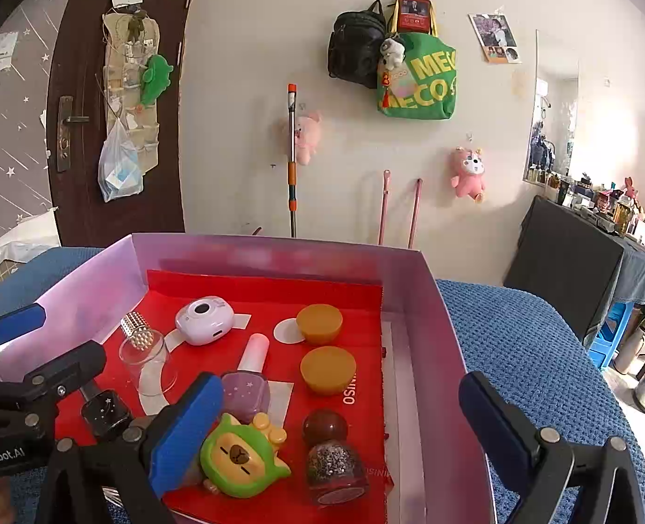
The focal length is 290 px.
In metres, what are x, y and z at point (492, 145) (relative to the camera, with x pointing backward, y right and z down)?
(-1.101, 0.783, -0.574)

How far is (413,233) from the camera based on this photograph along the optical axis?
49.69 inches

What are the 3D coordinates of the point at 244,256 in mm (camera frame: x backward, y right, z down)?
(-269, -74, -6)

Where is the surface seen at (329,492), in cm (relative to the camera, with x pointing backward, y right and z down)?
(-10.3, 0.2, 10.7)

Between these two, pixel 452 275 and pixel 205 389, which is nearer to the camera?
pixel 205 389

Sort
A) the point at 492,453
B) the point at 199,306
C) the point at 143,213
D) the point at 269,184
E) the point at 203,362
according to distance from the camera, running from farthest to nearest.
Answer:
the point at 269,184 → the point at 143,213 → the point at 199,306 → the point at 203,362 → the point at 492,453

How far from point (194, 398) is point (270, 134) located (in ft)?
4.392

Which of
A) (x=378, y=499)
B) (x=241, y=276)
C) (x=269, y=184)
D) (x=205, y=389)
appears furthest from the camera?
(x=269, y=184)

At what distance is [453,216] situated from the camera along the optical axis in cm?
127.4

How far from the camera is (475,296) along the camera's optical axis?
314mm

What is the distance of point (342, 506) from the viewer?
109 mm

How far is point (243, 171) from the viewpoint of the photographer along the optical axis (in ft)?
4.365

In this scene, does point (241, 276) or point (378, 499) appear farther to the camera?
point (241, 276)

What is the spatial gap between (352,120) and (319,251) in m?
1.106

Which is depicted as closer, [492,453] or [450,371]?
[492,453]

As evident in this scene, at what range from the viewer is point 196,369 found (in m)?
0.198

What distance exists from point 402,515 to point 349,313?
0.180m

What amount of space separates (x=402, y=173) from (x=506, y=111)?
62.6 cm

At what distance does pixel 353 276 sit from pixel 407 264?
2.01 inches

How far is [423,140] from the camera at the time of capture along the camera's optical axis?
115.1cm

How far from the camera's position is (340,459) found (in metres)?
0.116

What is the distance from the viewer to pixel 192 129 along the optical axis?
4.128 ft

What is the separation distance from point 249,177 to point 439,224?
949mm
